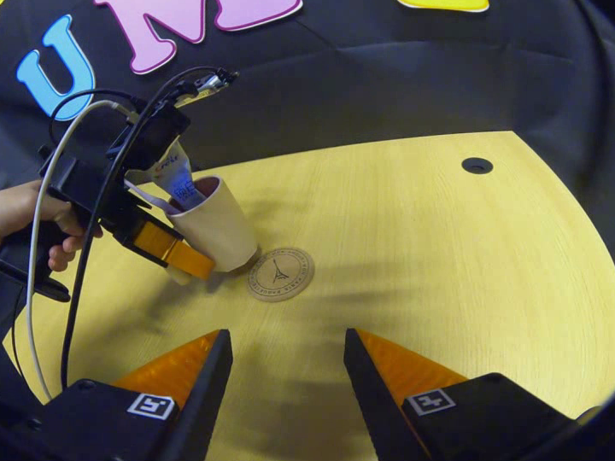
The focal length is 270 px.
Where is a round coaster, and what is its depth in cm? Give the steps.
Position in the image: (282, 272)
Edges: (248, 287), (313, 262)
Size in the image = sqrt((313 - 248)^2 + (287 - 262)^2) = 70 px
Actual size ≈ 8.7 cm
Distance = focal length * actual size / size in the image = 270 * 8.7 / 70 = 33.6 cm
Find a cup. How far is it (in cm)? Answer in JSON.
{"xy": [217, 230], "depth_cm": 29.0}
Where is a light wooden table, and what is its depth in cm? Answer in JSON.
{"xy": [460, 268], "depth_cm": 24.1}
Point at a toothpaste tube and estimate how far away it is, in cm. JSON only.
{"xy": [178, 178], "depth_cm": 28.5}
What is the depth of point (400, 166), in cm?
42.4
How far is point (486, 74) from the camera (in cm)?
33.1
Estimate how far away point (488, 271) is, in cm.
22.3
